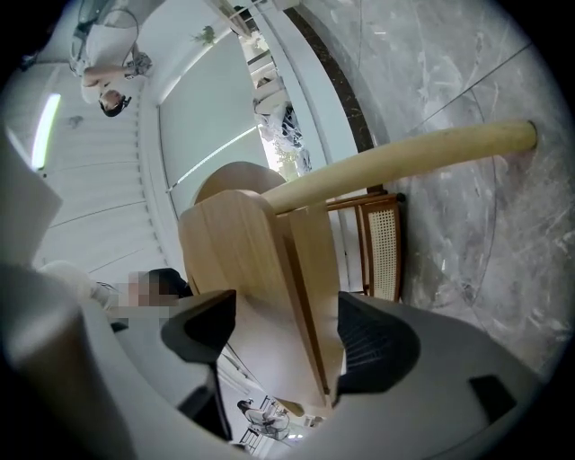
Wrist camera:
> Please tell me the depth of the spot at pixel (358, 238) as seen from the camera.
84.3 cm.
> Which of the wooden panel near (269, 288) and the spot at pixel (333, 223) is the camera farther from?
The spot at pixel (333, 223).
> Report the depth value at the spot at pixel (389, 199).
47.2 cm.
> Please tell me the depth of the spot at pixel (386, 237) as seen from the camera.
49.8 cm.
